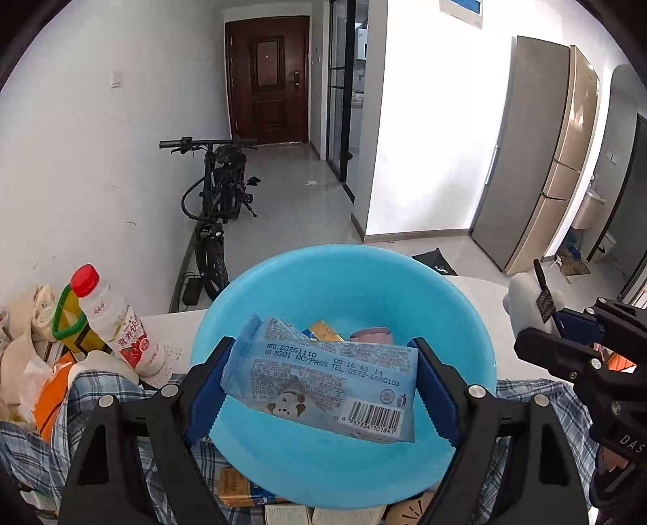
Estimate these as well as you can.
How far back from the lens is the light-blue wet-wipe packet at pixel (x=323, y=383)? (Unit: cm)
8.5 cm
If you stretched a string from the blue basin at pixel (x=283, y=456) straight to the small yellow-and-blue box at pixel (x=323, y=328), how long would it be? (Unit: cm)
19.6 cm
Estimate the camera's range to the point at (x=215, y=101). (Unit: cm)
222.3 cm
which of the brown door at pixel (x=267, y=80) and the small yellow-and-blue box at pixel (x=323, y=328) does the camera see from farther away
the brown door
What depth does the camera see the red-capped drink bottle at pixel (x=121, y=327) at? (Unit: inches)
8.9 in
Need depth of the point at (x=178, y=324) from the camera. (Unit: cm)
36.8 cm
